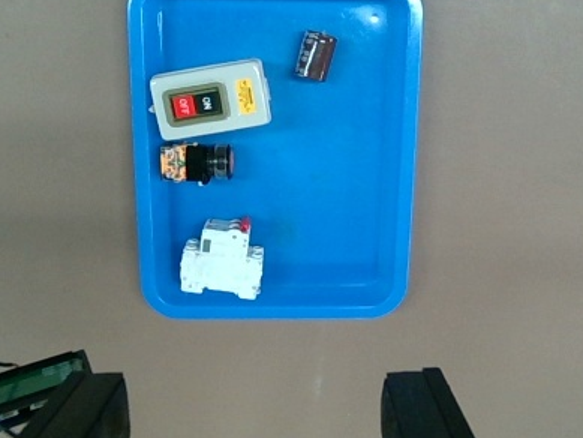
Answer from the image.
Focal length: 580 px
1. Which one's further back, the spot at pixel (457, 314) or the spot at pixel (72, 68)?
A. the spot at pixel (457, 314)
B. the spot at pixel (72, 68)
A
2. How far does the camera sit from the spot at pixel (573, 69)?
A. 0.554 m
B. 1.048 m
A
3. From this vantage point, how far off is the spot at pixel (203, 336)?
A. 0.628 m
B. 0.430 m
A
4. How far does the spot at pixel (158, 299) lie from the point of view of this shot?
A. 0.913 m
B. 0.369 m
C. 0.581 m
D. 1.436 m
C
